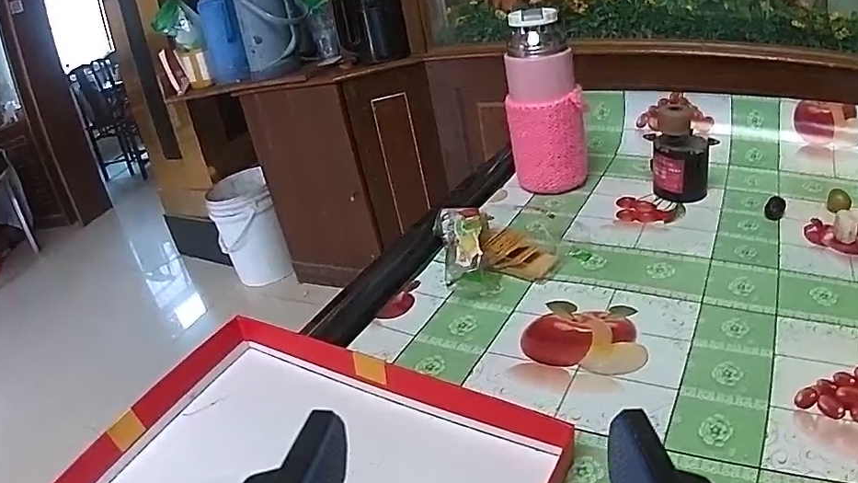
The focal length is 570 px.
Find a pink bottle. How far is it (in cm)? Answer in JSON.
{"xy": [543, 99], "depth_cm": 52.3}
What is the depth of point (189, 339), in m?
1.790
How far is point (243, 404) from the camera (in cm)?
35.5
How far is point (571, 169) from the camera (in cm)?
56.6
